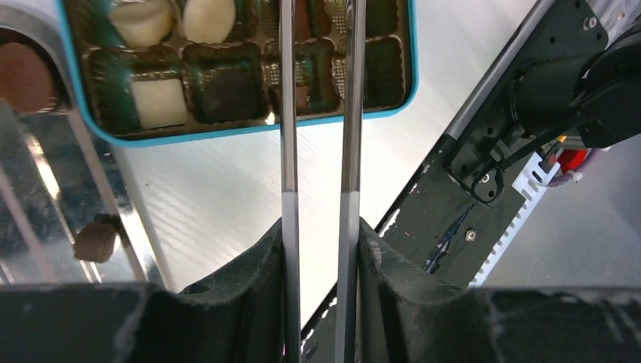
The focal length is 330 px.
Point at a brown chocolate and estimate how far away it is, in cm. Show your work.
Location: (27, 86)
Edges: (28, 47), (28, 113)
Size in the image = 113 - 47 = 66 px
True size ~ 3.5 cm
Depth = focal length * true size / size in the image = 330 * 3.5 / 66 = 17.5 cm
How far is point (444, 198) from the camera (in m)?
0.29
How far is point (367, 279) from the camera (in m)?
0.09
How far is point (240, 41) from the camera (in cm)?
19.4
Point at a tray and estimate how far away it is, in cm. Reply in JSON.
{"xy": [107, 64], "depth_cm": 16.5}
